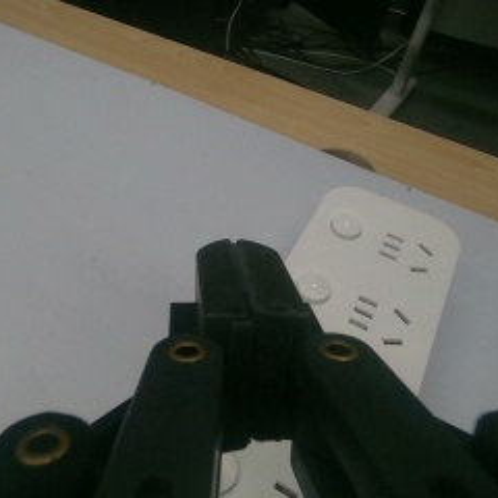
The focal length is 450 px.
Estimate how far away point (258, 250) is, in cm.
9.9
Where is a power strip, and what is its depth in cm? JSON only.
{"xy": [376, 254], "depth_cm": 19.7}
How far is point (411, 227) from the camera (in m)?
0.208
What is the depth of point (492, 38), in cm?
116.3
